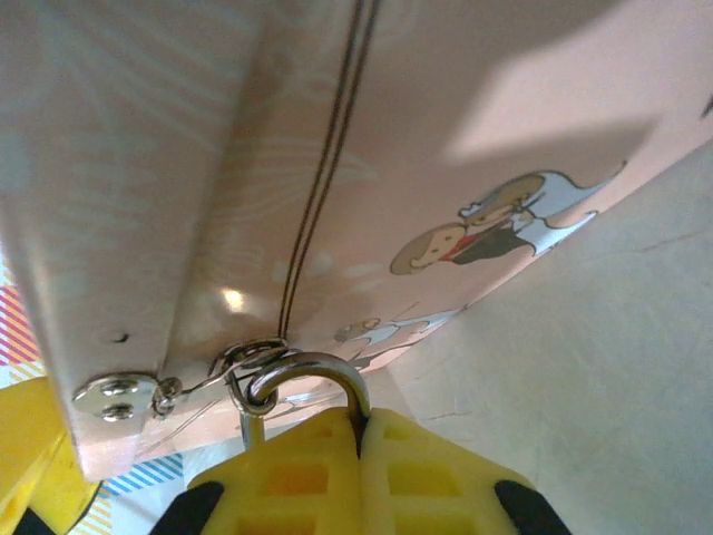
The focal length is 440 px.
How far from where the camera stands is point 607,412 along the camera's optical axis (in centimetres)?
8.0

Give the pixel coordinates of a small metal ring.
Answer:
(240, 368)

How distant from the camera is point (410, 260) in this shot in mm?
77

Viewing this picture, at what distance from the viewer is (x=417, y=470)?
0.234 feet

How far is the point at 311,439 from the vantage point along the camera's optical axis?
7.7 centimetres

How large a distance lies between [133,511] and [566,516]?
1.928ft

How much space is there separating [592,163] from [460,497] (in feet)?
0.168

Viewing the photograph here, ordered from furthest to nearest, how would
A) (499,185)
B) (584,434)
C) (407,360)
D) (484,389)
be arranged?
(407,360)
(484,389)
(584,434)
(499,185)

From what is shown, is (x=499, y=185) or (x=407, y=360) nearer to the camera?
(x=499, y=185)

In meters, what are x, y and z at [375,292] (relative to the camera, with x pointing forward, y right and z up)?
(0.085, 0.005, -0.005)

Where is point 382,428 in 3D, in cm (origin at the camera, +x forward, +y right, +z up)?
(8.1, 0.6, -3.0)

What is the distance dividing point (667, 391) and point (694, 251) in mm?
23

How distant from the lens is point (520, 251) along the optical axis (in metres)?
0.086

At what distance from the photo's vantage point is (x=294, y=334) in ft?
0.302

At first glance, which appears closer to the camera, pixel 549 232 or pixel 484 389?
pixel 549 232

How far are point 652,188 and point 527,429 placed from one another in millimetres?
55

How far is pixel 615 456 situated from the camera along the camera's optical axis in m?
0.080

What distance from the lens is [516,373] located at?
3.82 inches
